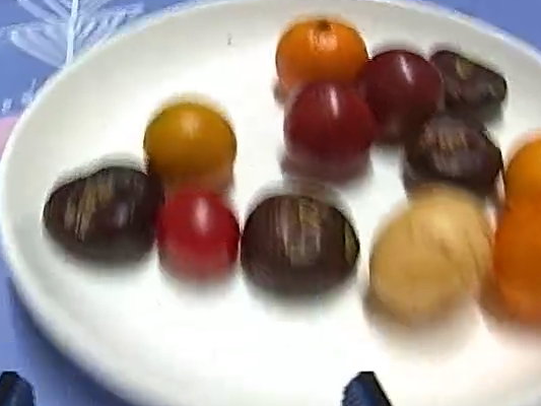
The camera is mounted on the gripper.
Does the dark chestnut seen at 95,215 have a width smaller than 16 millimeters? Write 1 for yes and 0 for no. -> 0
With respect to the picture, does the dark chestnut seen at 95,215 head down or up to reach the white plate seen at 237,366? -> Down.
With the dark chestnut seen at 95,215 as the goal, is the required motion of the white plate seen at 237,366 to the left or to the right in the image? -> Left.
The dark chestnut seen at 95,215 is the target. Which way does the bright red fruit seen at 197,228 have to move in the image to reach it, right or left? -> Left.
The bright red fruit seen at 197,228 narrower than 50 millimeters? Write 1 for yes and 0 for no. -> 1
